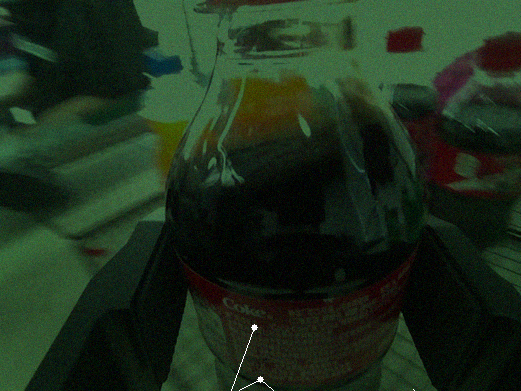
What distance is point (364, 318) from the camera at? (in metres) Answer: About 0.060 metres.
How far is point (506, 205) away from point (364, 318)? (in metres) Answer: About 0.213 metres.
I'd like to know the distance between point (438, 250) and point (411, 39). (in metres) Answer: About 0.210 metres.
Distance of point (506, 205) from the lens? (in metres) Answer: About 0.213 metres.
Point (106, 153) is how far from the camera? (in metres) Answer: About 0.408 metres.
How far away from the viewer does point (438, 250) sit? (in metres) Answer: About 0.068 metres.
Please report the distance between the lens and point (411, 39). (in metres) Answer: About 0.224 metres.
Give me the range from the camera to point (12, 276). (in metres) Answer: About 0.300 metres.
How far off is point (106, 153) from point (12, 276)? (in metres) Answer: About 0.173 metres.
